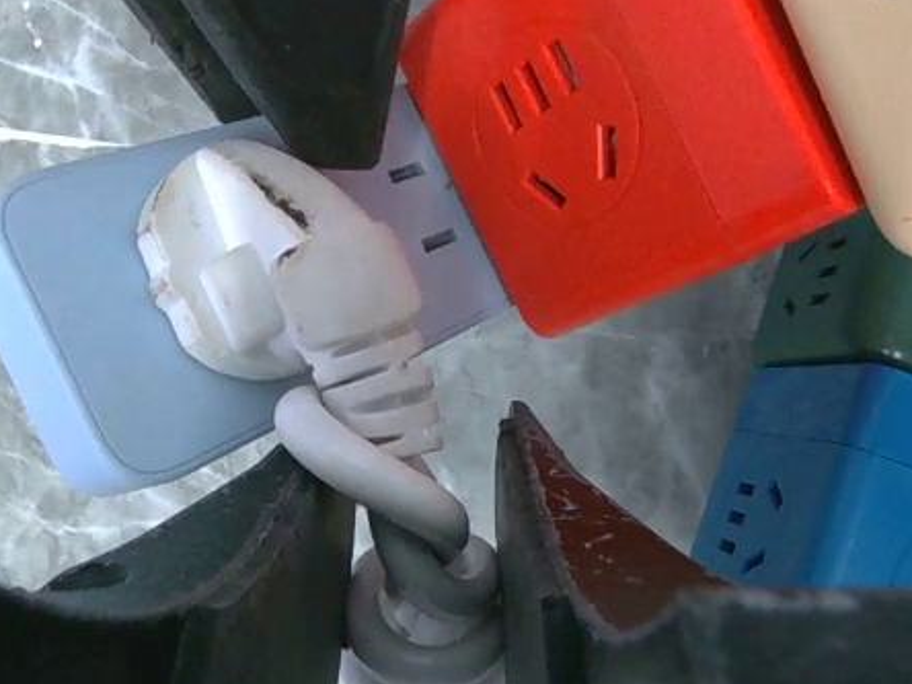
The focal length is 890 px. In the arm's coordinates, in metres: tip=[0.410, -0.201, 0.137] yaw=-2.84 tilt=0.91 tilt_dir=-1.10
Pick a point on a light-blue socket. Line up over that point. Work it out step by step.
Light-blue socket: pixel (83, 370)
Where the gripper would land: (532, 375)
Offset right in the image ≈ -0.034 m
Offset up in the image ≈ 0.009 m
Image right, in the arm's axes = (cos(yaw), sin(yaw)) = (cos(-2.84), sin(-2.84)) = (-0.955, -0.297)
Image up, in the arm's axes = (-sin(yaw), cos(yaw)) = (0.297, -0.955)
Move = offset right × image right + offset up × image up = -0.034 × (-0.955, -0.297) + 0.009 × (0.297, -0.955) = (0.035, 0.002) m
Target = tip + move = (0.410, -0.201) + (0.035, 0.002) = (0.445, -0.199) m
Distance to move = √(0.035² + 0.002²) = 0.035 m
Lined up before moving (within 0.02 m)? 0.035 ≥ 0.02, so no
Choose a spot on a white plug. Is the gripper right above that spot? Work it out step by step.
White plug: pixel (257, 257)
Where the gripper would land: (532, 375)
Offset right in the image ≈ -0.011 m
Offset up in the image ≈ 0.024 m
Image right, in the arm's axes = (cos(yaw), sin(yaw)) = (cos(-2.84), sin(-2.84)) = (-0.955, -0.297)
Image up, in the arm's axes = (-sin(yaw), cos(yaw)) = (0.297, -0.955)
Move = offset right × image right + offset up × image up = -0.011 × (-0.955, -0.297) + 0.024 × (0.297, -0.955) = (0.018, -0.020) m
Target = tip + move = (0.410, -0.201) + (0.018, -0.020) = (0.428, -0.221) m
Distance to move = √(0.018² + (-0.020)²) = 0.027 m
Lined up (within 0.02 m)? 0.027 ≥ 0.02, so no
